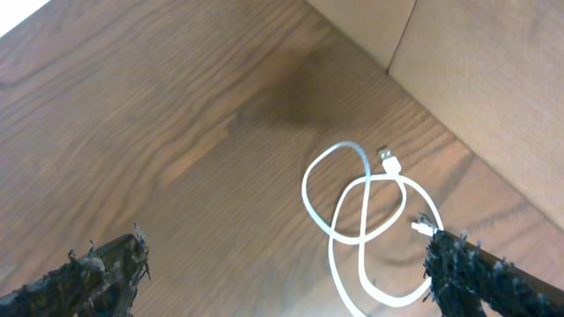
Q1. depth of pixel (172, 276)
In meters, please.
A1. 0.293

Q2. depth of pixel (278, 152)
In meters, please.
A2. 0.309

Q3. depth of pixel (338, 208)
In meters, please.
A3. 0.284

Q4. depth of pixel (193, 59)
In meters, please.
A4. 0.353

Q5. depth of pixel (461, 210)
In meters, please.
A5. 0.269

